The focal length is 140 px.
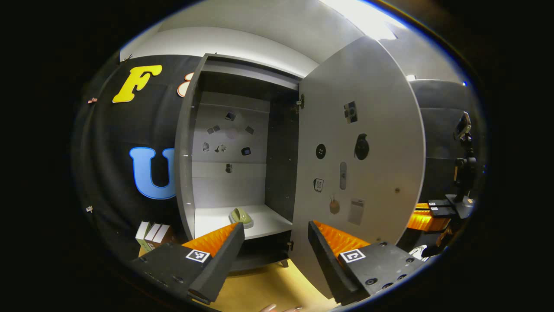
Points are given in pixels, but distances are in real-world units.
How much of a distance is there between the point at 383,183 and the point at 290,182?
340 millimetres

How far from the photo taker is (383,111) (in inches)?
7.99

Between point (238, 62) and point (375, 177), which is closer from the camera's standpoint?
point (375, 177)

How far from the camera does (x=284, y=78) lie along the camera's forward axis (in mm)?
441

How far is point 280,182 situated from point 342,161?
31.9cm

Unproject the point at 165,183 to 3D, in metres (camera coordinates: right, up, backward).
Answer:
(-0.575, -0.151, -0.546)

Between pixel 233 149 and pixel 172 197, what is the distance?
458mm

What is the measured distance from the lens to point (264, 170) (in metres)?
0.71

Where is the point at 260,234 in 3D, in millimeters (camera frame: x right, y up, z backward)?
(-51, -283, -389)

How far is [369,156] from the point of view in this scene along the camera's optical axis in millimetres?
240

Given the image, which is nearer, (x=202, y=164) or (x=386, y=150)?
(x=386, y=150)

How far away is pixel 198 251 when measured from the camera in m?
0.07

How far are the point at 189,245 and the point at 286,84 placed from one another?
21.69 inches

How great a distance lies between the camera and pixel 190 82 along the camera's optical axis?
26.1 cm

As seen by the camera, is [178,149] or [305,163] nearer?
[178,149]

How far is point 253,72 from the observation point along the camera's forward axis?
38.5 centimetres

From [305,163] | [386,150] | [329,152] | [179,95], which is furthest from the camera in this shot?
[179,95]

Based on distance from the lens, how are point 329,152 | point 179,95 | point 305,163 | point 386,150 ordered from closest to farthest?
point 386,150 < point 329,152 < point 305,163 < point 179,95

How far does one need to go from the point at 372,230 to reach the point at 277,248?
0.47 meters

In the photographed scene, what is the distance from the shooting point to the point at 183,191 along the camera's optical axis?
29.7 cm

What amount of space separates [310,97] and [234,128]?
393mm

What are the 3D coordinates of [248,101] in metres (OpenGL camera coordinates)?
(-0.142, 0.338, -0.661)

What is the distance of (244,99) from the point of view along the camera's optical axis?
64.9cm
